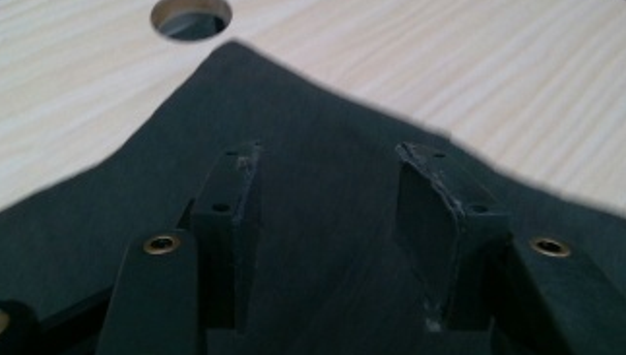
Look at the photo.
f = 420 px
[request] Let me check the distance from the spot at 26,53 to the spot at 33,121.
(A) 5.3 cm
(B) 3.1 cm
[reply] (A) 5.3 cm
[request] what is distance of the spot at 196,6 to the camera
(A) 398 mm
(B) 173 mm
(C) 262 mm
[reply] (C) 262 mm
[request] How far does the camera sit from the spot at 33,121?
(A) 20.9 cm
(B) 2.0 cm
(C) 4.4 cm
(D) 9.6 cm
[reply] (A) 20.9 cm
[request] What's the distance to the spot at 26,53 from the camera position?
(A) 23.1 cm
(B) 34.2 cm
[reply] (A) 23.1 cm
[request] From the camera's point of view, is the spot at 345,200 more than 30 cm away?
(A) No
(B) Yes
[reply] (A) No
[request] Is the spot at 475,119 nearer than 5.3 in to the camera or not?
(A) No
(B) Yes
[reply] (A) No
